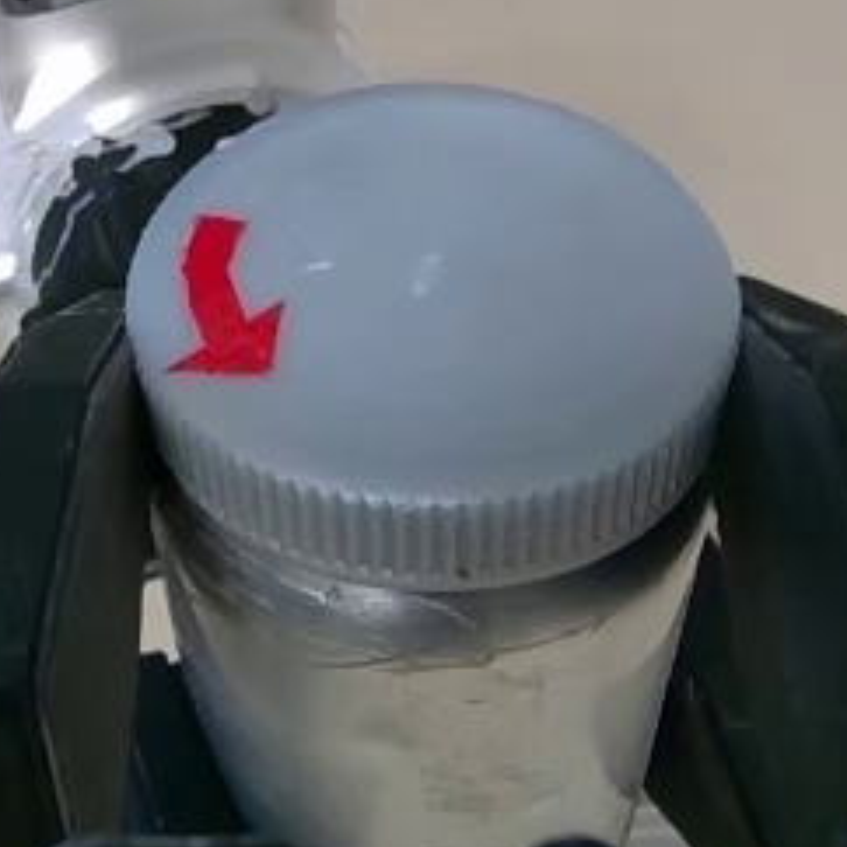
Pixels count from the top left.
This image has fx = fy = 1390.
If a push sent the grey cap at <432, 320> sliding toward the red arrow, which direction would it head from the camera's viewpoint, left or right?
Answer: left
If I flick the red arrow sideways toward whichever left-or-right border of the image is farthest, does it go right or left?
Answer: right
